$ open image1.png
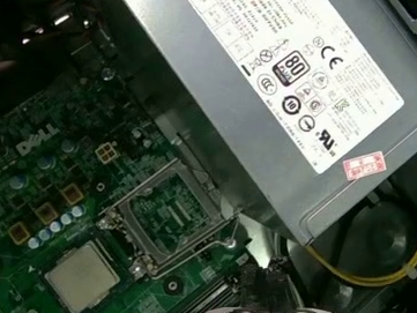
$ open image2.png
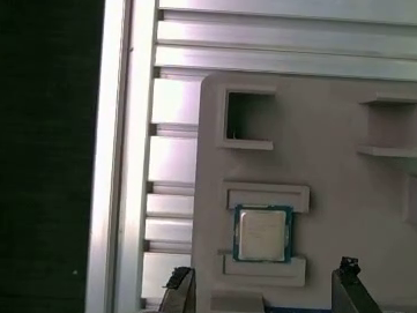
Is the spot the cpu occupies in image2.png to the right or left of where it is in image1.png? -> right
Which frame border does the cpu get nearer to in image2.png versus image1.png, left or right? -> right
